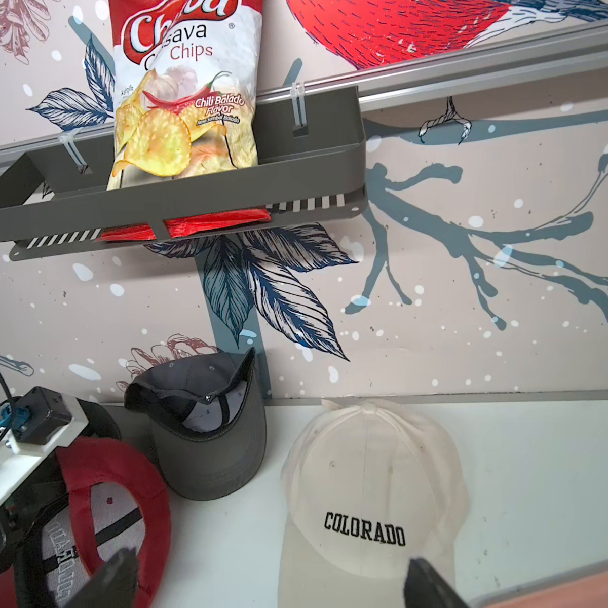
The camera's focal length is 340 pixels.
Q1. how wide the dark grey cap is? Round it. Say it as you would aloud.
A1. seventeen centimetres

